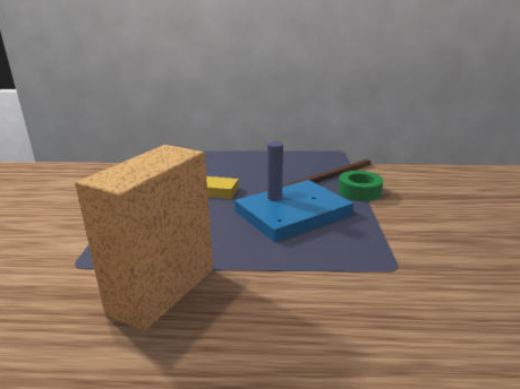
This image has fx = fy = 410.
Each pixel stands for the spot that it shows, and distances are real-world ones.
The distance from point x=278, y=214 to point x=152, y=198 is 7 inches.
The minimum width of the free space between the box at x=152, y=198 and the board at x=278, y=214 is 3 inches.
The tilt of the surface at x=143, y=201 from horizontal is 90 degrees.
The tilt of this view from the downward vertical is 65 degrees.
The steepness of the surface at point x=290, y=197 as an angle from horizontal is 0 degrees.
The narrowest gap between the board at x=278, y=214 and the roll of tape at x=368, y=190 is 1 inch.
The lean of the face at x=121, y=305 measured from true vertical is 0 degrees.
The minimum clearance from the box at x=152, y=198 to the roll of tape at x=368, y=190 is 8 inches.
